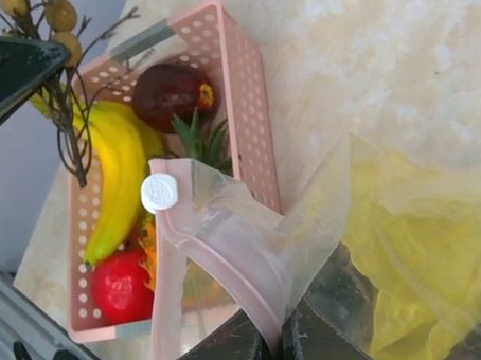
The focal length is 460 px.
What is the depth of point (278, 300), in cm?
10.8
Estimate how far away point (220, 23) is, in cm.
41.1
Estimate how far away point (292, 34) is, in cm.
47.5
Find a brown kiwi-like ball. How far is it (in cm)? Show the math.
Location: (66, 38)
Endpoints: (61, 32), (77, 62)
Size in pixels = sqrt((77 - 61)^2 + (62 - 32)^2) = 34 px
Physical size ≈ 2.2 cm
Depth = focal length * physical size / size in pixels = 460 * 2.2 / 34 = 29.8 cm
